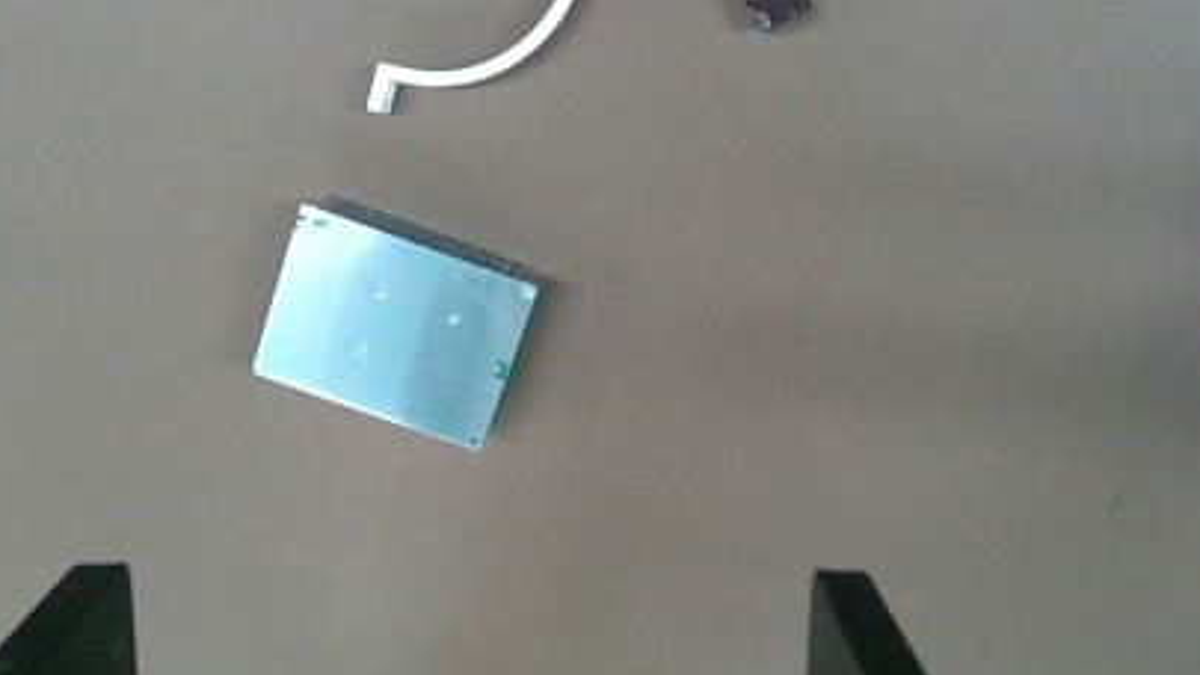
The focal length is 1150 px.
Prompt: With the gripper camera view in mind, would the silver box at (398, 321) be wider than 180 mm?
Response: no

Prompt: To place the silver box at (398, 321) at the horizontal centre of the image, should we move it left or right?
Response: right

